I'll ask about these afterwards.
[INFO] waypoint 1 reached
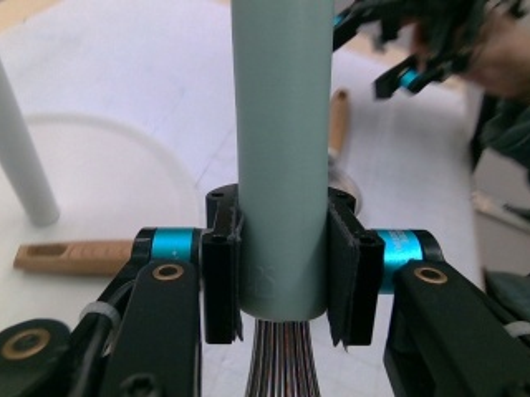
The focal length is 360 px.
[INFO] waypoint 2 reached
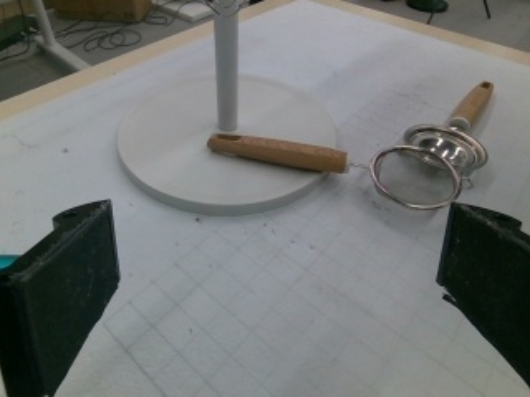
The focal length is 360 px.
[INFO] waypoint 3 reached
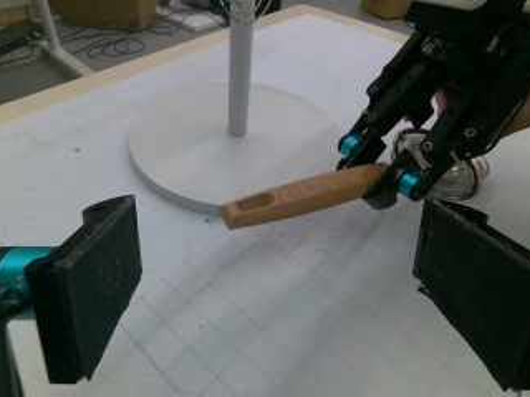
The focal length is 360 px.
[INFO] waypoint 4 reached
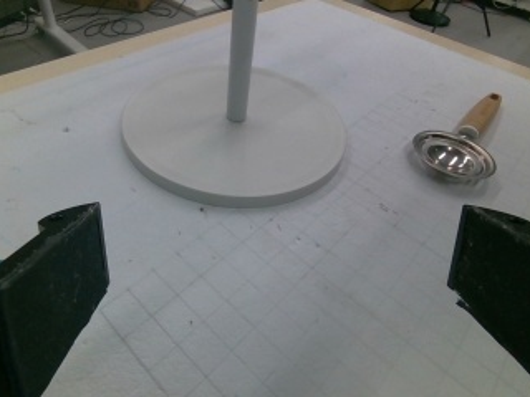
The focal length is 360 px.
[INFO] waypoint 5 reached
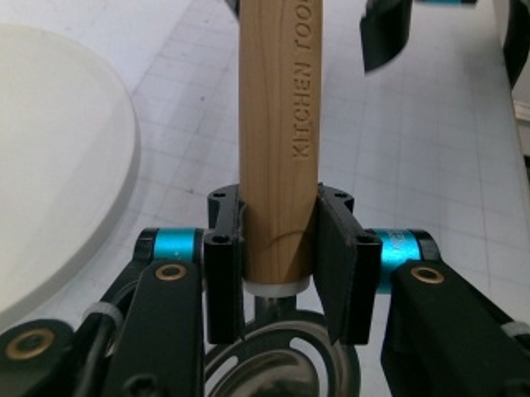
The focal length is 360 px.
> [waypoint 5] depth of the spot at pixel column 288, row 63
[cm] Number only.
8.4
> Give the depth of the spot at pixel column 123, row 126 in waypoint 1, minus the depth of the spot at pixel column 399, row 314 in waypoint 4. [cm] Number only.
6.3
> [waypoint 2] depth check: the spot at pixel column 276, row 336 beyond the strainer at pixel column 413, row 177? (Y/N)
N
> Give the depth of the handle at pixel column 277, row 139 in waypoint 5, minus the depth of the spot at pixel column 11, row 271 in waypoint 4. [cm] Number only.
2.4
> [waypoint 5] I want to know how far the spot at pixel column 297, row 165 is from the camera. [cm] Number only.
8.3
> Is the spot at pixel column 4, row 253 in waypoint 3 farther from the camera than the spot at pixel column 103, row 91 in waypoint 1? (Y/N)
N
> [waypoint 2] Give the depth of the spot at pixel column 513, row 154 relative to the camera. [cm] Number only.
36.6
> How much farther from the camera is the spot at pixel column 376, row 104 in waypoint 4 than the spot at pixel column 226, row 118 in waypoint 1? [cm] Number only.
6.2
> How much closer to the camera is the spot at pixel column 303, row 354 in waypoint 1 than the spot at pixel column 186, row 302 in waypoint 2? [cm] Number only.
14.4
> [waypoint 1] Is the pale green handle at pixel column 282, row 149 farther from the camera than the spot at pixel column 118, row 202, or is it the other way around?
spot at pixel column 118, row 202
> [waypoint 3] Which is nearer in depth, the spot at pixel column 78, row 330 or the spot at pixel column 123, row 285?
spot at pixel column 78, row 330
